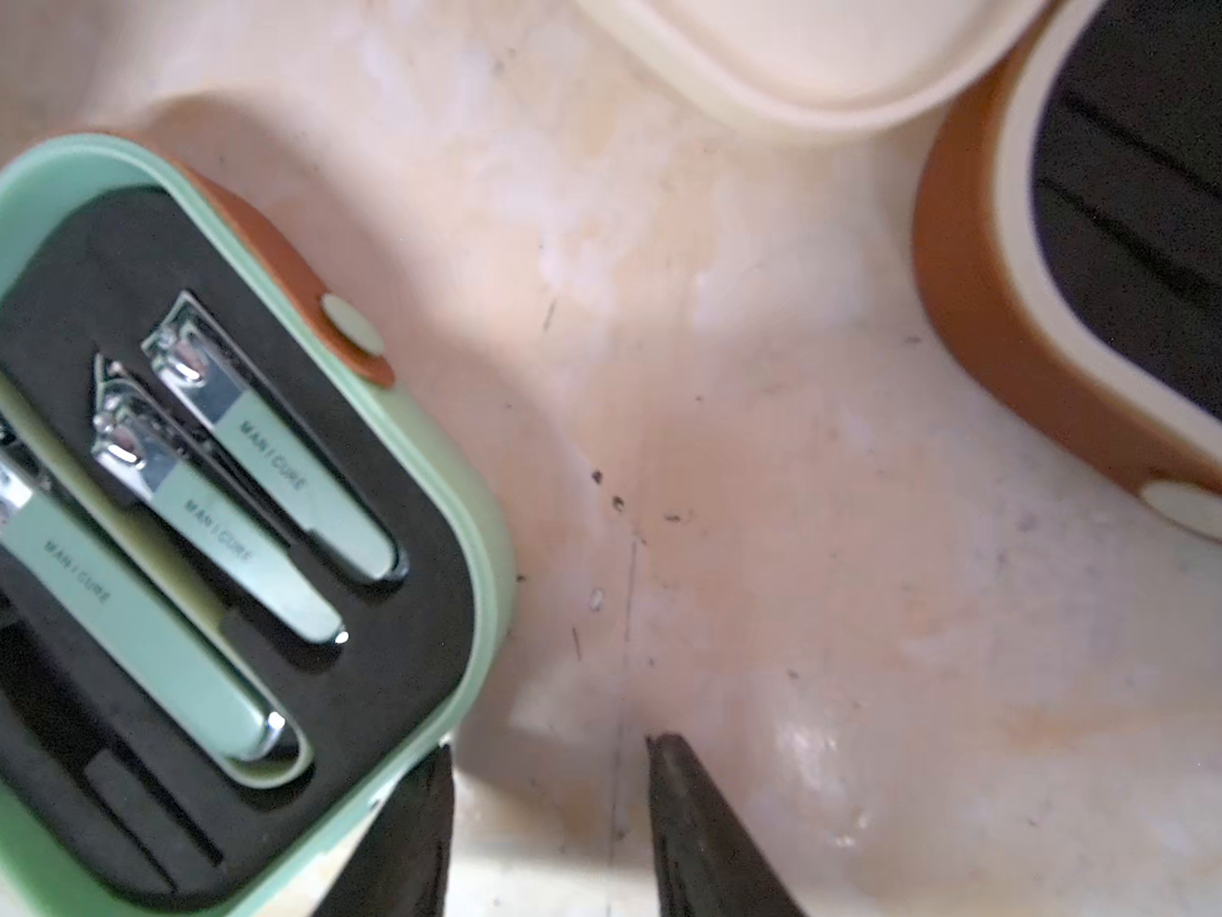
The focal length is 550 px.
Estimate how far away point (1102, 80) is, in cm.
7.3
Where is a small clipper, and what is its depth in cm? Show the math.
Location: (190, 349)
Edge pixels: (163, 321), (380, 579)
Span in the image = √((380 - 163)² + (579 - 321)²) = 337 px
Actual span ≈ 5.3 cm
Distance = focal length · actual span / span in the image = 550 · 5.3 / 337 = 8.6 cm
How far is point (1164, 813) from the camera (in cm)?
9.0
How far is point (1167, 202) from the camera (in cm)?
7.4
